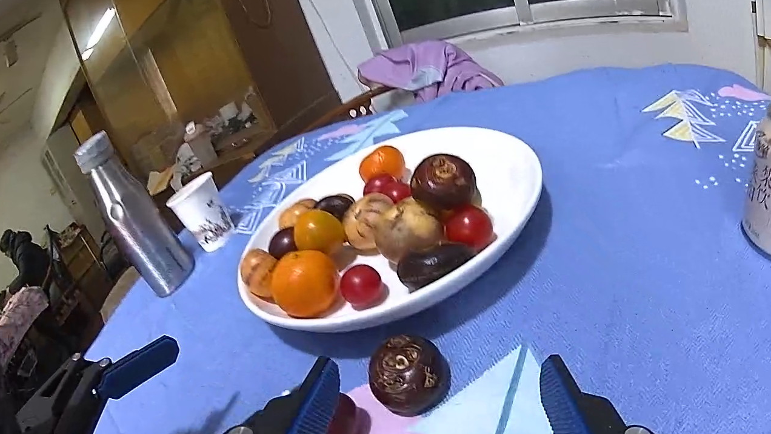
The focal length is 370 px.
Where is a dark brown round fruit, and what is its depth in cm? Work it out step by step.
Pixel: (409, 375)
Edge pixels: (381, 345), (436, 405)
Apparent size = sqrt((436 - 381)^2 + (405 - 345)^2) = 81 px
Real size ≈ 4.2 cm
Distance from the camera = focal length * real size / apparent size = 370 * 4.2 / 81 = 19.2 cm
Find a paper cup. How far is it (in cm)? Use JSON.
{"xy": [203, 211], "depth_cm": 38.7}
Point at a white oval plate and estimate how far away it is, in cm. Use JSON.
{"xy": [518, 156], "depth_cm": 28.9}
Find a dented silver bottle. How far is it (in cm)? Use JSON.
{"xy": [130, 223], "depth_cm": 31.8}
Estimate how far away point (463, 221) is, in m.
0.234
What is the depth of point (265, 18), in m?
0.992
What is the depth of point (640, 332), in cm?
17.8
